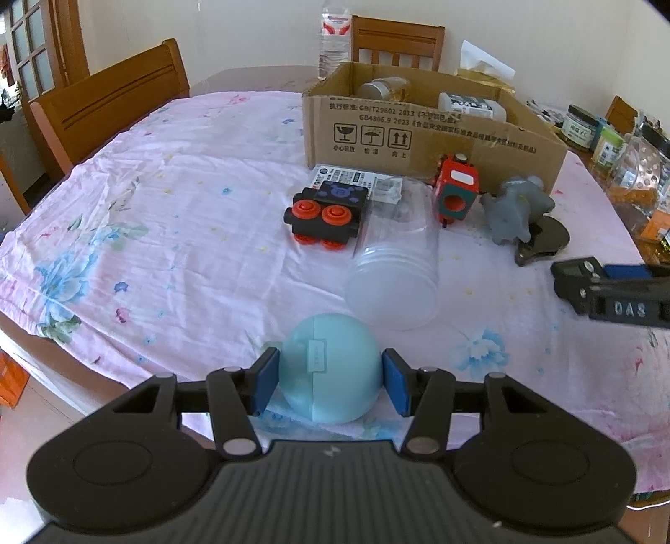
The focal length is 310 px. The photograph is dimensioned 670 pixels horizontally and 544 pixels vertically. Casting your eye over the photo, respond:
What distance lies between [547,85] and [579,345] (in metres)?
1.481

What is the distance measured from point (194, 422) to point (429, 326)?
0.141m

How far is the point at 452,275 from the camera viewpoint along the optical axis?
0.206 meters

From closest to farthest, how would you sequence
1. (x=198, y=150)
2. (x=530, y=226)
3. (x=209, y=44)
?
1. (x=530, y=226)
2. (x=198, y=150)
3. (x=209, y=44)

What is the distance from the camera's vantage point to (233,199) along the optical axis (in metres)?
0.258

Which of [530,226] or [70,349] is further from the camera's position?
[530,226]

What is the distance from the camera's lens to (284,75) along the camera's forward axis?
0.577 m

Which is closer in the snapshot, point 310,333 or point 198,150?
point 310,333

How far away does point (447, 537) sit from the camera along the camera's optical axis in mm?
34

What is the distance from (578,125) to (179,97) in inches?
32.09

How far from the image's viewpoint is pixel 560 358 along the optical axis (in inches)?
6.34

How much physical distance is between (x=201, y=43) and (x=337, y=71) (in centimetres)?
136.7

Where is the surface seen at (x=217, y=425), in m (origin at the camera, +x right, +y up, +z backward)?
(-0.028, -0.035, -0.067)

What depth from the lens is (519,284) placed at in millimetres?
202

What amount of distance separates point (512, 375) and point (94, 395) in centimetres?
25.1

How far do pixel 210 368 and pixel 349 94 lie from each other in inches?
17.23

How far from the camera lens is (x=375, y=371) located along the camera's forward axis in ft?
0.444

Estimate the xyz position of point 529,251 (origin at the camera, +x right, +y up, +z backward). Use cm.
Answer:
(15.4, 2.3, -20.8)

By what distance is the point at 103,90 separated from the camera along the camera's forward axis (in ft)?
1.312

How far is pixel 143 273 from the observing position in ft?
0.662

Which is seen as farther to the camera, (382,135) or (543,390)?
(382,135)

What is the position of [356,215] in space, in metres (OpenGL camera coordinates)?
(0.017, 0.046, -0.212)

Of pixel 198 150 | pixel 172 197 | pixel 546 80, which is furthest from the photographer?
pixel 546 80
